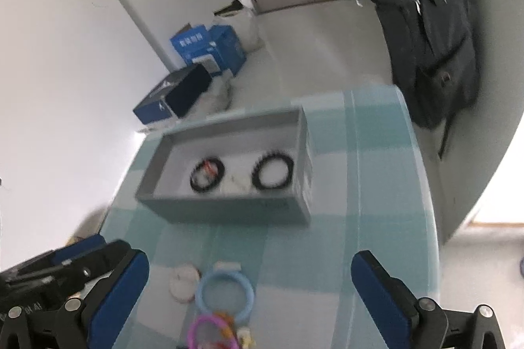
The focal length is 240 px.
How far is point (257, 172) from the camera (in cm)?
27.5
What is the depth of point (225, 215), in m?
0.234
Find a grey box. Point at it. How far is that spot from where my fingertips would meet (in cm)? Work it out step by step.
Where the fingertips would meet: pixel (253, 247), depth: about 12.9 cm
Grey box: pixel (243, 139), depth: about 27.9 cm
Ahead = object depth - fingertip depth = 27.9 - 12.9 = 15.0 cm
Right of the fingertips: about -1.0 cm
Down from the fingertips: about -8.4 cm
Distance = sqrt(ahead^2 + right^2 + down^2) = sqrt(15.0^2 + (-1.0)^2 + (-8.4)^2) = 17.2 cm
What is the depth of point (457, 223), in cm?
39.3
